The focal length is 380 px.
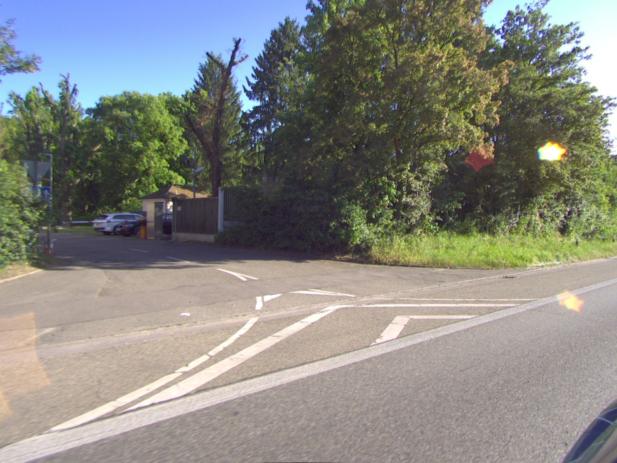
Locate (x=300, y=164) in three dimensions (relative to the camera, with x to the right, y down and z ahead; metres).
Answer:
(-0.29, -2.50, 14.89)

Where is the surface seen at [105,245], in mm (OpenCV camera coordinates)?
(-8632, 586, 16124)

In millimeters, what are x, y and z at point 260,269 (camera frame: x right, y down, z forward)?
(-1432, 1070, 11277)

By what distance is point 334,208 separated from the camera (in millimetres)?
14498

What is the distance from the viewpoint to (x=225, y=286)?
8988mm

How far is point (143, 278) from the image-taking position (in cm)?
935

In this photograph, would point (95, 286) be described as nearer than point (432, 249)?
Yes

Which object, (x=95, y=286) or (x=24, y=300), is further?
(x=95, y=286)

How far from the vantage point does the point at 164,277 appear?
31.2 feet

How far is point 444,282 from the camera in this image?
11.4m

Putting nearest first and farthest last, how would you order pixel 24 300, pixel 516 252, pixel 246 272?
pixel 24 300 < pixel 246 272 < pixel 516 252

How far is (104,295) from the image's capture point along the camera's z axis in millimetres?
7688

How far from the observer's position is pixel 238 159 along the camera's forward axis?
42602mm

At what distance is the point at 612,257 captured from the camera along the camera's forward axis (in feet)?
71.0

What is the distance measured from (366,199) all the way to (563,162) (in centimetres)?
1286

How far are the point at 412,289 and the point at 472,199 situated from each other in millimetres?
13033

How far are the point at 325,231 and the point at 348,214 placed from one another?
1.03 m

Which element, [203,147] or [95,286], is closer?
[95,286]

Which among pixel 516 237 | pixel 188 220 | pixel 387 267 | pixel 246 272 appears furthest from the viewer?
pixel 516 237

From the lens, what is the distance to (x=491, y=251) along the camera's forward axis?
56.6ft

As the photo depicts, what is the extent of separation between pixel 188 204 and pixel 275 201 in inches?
263

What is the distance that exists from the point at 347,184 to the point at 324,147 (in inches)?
64.7

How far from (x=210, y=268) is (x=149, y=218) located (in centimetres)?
1136
